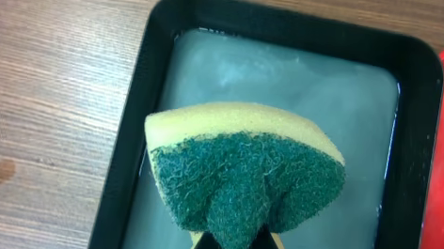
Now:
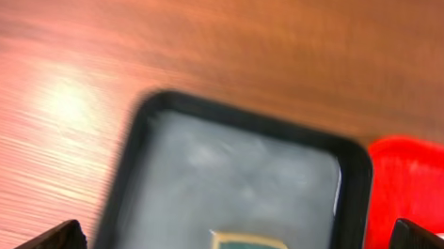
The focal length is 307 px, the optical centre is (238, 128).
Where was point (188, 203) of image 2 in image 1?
hidden
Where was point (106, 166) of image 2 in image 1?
[126, 91]
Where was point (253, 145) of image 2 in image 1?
[291, 62]
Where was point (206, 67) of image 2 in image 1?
out of view
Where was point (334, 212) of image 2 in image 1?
[391, 138]
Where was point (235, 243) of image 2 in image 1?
hidden
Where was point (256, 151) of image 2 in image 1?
[295, 69]
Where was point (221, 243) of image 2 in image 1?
hidden
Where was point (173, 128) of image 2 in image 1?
[199, 46]
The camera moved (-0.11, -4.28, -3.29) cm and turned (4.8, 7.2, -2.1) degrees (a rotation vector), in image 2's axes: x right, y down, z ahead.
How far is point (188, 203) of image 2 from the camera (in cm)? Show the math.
In image 1: hidden, so can't triangulate
Estimated depth ≈ 25.0 cm
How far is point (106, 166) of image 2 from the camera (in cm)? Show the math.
In image 1: (126, 91)
Lens distortion: small
Without the rotation = (126, 91) rotated by (-4.8, -7.2, 2.1) degrees = (82, 111)
Disparity in y = 111 - 166 = -55 px
Pixels from centre = 111 - 128 = -17 px
Depth = (focal length * move down - pixels from centre * move ahead) / disparity = (307 * (-4.28) - (-17) * (-3.29)) / (-55) = (-1313.96 - 55.93) / (-55) = -1369.89 / (-55) = 24.9 cm
